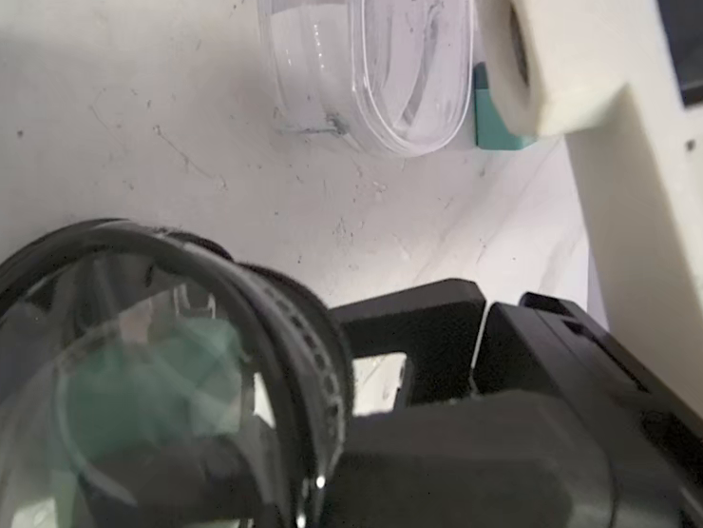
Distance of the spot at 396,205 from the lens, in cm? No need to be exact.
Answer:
approximately 28 cm
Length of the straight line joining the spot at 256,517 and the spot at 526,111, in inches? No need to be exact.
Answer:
approximately 3 in
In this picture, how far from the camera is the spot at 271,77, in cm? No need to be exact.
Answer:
approximately 20 cm
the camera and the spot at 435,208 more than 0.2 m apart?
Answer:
yes
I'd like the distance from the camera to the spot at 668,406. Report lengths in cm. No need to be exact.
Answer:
approximately 12 cm
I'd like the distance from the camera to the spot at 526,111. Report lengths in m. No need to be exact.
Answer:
approximately 0.11 m
